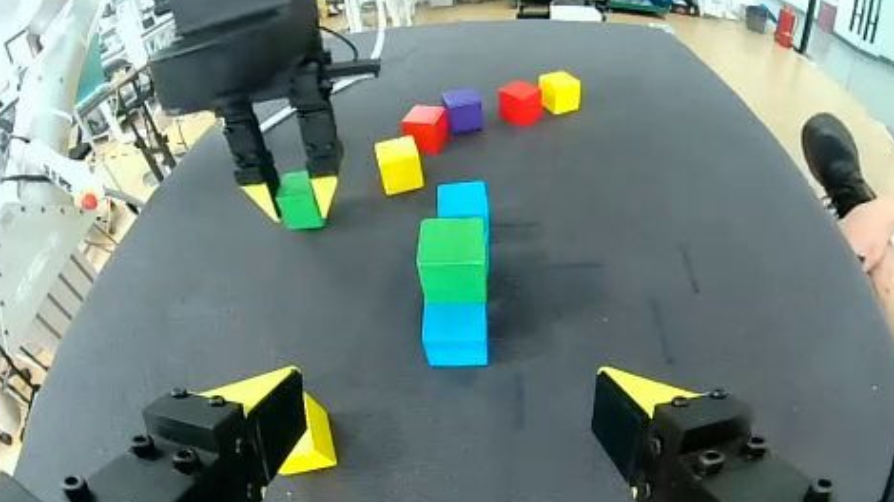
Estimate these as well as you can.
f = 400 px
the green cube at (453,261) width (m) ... 0.030
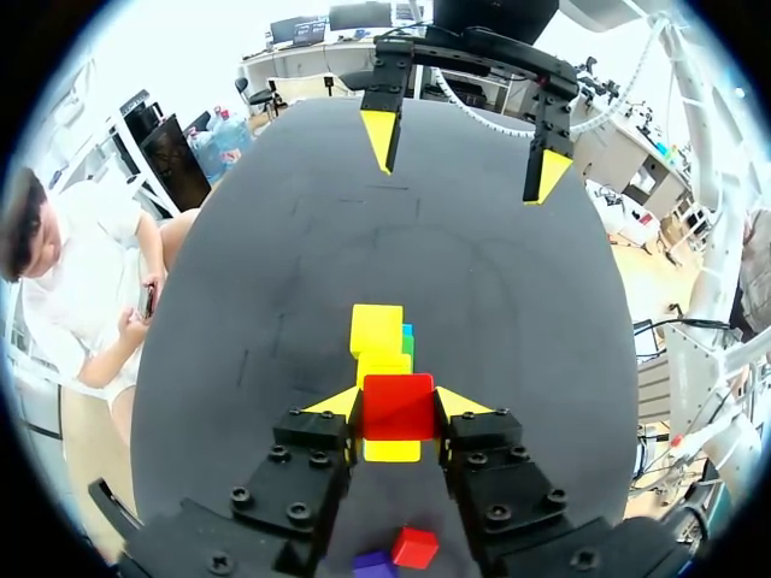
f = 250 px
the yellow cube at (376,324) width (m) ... 0.030
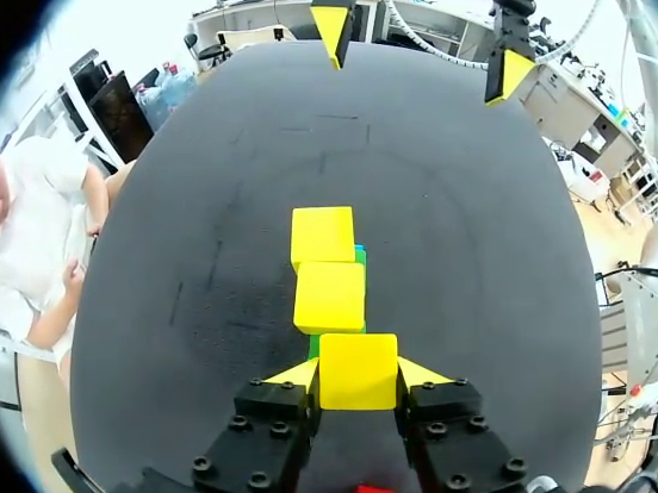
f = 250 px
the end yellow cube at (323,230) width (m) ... 0.031
